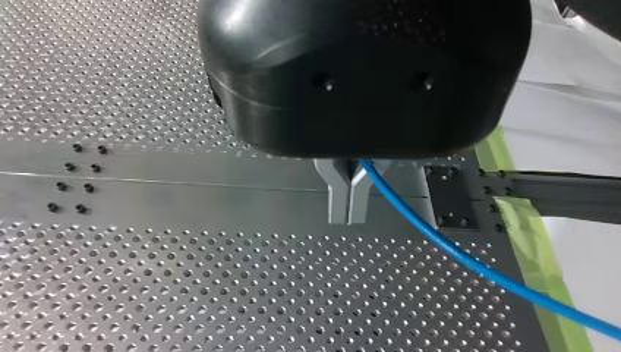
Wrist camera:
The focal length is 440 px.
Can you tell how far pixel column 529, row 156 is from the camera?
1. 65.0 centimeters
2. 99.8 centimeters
1
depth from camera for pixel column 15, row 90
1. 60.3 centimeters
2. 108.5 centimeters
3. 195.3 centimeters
1
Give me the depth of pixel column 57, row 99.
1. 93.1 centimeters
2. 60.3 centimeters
2
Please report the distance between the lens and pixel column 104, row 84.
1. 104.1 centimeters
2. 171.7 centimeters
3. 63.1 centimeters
3
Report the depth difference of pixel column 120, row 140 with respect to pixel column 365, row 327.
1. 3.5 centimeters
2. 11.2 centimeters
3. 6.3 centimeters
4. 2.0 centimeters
2
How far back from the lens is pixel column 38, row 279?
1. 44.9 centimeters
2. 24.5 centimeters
1
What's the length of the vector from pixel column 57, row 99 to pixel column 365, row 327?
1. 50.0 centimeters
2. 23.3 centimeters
1
